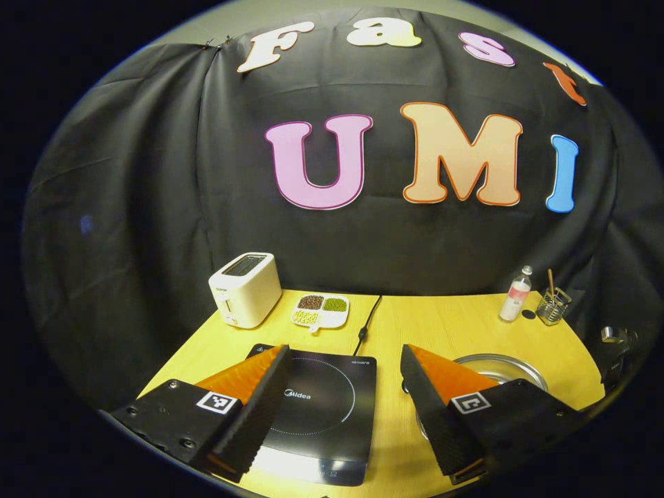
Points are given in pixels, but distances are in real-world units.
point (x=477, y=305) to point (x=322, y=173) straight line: 63.9 centimetres
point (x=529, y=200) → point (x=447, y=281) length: 38.2 centimetres
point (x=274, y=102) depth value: 50.3 centimetres
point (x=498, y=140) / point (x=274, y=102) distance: 64.0 centimetres
